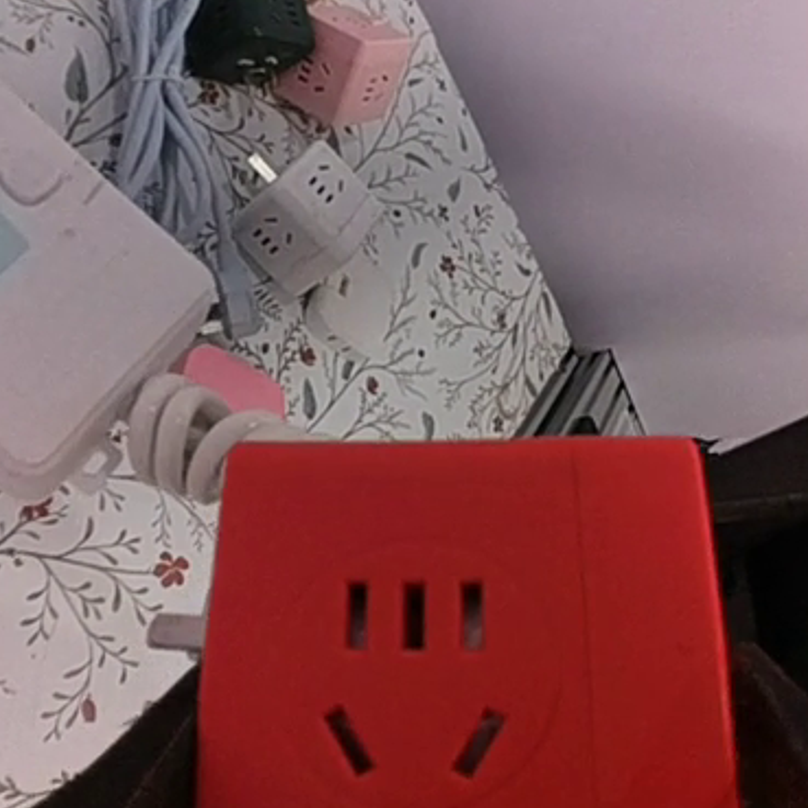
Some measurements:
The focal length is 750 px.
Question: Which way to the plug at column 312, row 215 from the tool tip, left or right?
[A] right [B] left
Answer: [B]

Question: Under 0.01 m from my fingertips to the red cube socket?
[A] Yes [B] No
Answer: [B]

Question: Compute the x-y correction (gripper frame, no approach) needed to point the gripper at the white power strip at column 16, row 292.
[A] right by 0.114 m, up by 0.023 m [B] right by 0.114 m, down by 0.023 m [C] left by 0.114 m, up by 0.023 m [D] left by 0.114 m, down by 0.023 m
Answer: [C]

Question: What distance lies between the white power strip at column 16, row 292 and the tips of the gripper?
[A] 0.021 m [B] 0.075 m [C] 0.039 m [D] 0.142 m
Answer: [D]

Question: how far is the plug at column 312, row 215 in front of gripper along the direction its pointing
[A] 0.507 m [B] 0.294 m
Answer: [B]

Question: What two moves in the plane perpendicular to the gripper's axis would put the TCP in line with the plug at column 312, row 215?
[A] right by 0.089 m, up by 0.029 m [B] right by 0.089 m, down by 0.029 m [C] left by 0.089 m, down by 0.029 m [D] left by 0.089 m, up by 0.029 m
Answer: [C]

